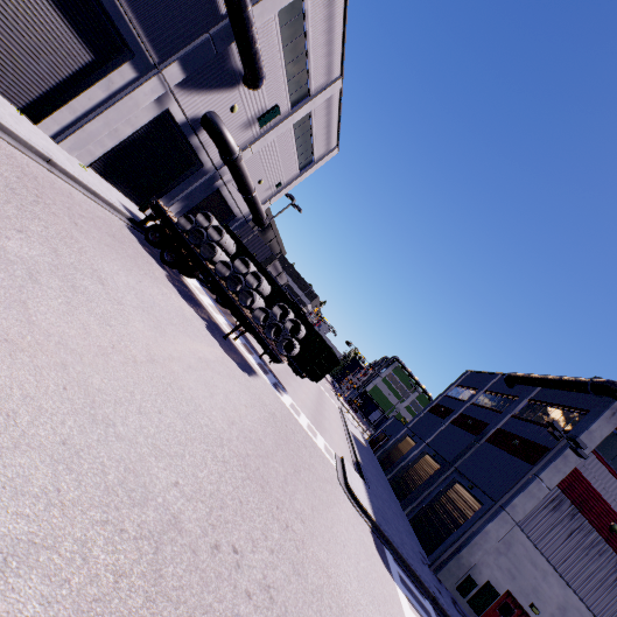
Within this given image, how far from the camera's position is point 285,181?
30.4 m

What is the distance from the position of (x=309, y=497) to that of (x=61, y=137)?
52.2ft

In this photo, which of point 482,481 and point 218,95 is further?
point 482,481

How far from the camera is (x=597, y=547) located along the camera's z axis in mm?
19363

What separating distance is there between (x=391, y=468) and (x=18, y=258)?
36068mm

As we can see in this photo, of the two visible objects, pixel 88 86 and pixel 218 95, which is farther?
pixel 218 95

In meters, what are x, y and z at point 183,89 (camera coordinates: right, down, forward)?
(-5.51, -9.77, 16.54)

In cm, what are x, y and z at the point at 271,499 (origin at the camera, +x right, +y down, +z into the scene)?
(-83, 432, 865)

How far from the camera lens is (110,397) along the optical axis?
19.8 feet

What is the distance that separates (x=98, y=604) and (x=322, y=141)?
30.2m

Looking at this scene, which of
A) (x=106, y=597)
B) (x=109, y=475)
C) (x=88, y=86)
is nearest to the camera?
(x=106, y=597)

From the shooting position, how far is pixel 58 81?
13253mm

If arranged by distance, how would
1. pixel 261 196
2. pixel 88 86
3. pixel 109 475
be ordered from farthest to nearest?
pixel 261 196 → pixel 88 86 → pixel 109 475

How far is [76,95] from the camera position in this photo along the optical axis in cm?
1371

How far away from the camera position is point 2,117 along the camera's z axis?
11.0 metres

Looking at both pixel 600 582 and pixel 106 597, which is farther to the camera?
pixel 600 582

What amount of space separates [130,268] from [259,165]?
16.3 metres

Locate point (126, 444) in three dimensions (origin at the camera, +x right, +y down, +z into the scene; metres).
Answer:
(-2.60, 1.94, 5.53)

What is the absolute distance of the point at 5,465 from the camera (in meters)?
3.72

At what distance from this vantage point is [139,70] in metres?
14.5

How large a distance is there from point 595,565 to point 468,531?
7.16 meters

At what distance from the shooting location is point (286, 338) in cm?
1742

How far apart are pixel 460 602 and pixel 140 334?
70.2 feet
